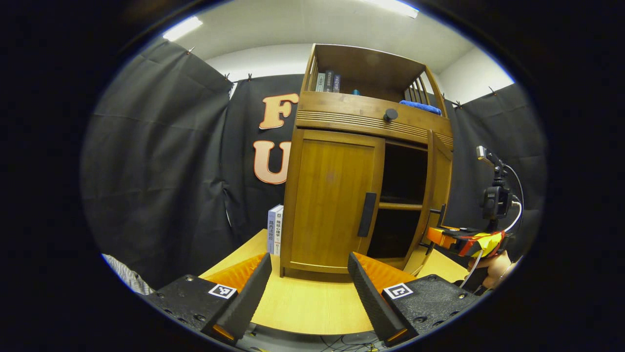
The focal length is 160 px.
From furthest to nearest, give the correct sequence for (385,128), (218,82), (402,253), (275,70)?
(275,70) → (218,82) → (402,253) → (385,128)

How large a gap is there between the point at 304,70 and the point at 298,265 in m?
1.51

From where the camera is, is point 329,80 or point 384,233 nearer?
point 329,80

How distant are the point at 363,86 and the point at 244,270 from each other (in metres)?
1.04

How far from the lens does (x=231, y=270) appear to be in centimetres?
9.4

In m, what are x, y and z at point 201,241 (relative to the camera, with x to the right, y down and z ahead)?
(-0.765, 0.494, 0.807)

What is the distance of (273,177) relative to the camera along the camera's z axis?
3.479ft

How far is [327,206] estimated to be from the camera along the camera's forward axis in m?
0.44

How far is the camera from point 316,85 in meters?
0.61

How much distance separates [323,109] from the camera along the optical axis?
0.43 meters

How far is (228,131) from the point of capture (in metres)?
1.03

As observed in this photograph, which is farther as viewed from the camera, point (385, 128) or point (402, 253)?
point (402, 253)

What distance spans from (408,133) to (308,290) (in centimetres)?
69.2

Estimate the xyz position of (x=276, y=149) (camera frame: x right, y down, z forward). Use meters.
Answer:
(-0.244, -0.226, 1.045)

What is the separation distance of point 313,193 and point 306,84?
0.42m

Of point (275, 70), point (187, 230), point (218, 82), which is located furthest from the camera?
point (275, 70)

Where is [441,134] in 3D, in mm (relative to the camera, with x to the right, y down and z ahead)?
(452, -176, 386)

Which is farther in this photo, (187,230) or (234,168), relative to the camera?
(234,168)

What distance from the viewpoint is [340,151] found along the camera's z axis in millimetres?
428

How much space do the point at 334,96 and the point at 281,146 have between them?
2.232 ft

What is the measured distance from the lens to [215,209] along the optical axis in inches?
37.12

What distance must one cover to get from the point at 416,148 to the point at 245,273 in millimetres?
544

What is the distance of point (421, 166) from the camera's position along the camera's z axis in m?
0.60
